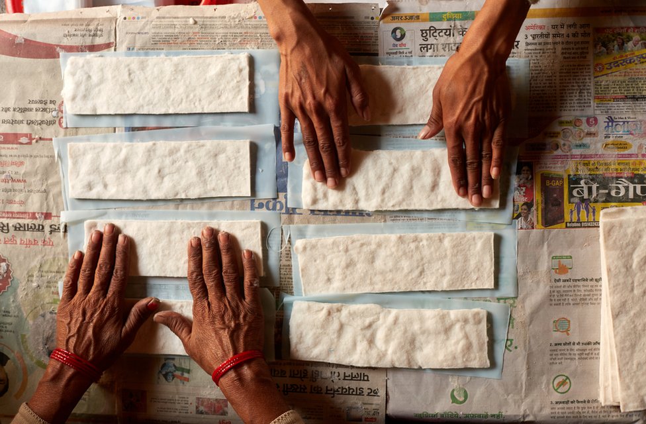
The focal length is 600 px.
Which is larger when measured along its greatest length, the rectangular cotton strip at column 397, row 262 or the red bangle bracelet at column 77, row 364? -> the rectangular cotton strip
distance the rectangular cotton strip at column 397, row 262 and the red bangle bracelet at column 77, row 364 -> 38.7 cm
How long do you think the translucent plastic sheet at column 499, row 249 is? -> 27.4 cm
